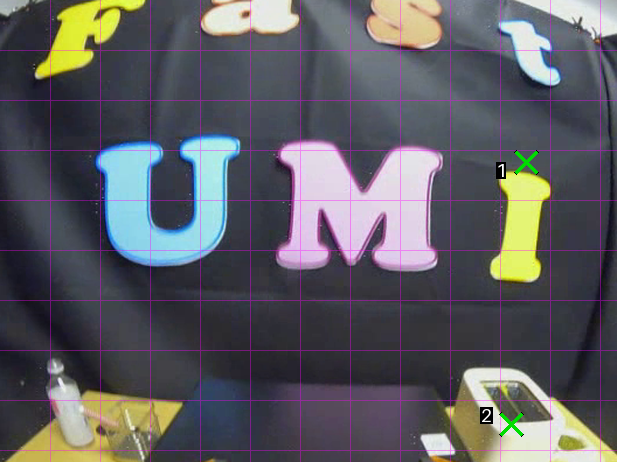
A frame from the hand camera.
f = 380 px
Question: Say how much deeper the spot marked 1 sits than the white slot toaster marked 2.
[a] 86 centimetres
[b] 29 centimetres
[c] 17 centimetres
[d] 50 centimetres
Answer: [d] 50 centimetres

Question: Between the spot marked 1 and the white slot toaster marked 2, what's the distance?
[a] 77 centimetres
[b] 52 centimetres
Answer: [a] 77 centimetres

